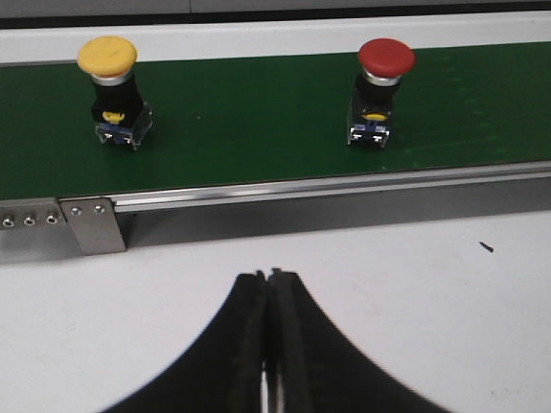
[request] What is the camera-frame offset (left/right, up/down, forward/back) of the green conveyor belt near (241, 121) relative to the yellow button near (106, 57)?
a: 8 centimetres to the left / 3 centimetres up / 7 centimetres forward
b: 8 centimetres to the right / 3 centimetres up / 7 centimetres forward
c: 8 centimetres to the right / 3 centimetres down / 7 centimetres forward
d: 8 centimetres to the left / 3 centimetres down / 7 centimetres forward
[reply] c
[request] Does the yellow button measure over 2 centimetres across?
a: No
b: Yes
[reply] b
